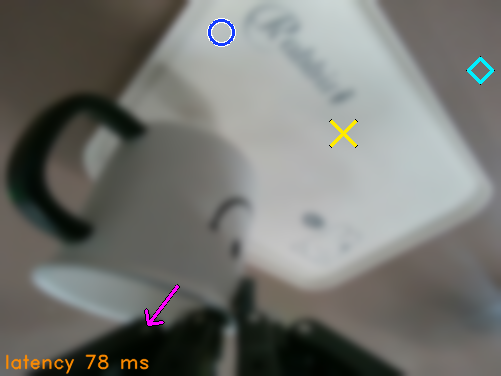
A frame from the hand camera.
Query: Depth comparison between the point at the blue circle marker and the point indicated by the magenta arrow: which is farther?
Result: the point at the blue circle marker
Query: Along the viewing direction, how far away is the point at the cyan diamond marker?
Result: around 207 mm
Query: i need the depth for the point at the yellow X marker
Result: around 232 mm
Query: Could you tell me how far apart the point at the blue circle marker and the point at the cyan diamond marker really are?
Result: around 177 mm
